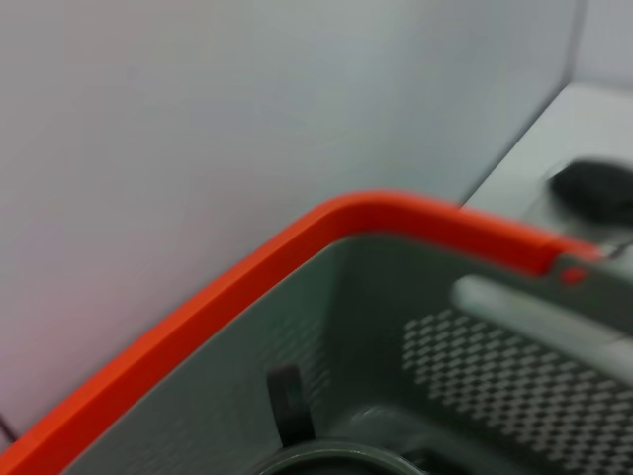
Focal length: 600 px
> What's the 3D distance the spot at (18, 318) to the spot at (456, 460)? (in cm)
approx 28.9 cm
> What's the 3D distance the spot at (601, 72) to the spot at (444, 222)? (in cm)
approx 60.4 cm
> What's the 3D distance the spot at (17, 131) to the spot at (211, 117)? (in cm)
approx 9.6 cm
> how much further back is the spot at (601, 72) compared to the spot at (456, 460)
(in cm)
39.3 cm.
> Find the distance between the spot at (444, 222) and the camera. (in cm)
The depth is 31.9 cm.
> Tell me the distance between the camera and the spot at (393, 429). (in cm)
42.6 cm or so.
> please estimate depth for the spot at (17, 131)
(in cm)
The spot at (17, 131) sits about 21.8 cm away.
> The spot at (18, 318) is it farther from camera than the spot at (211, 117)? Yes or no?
no
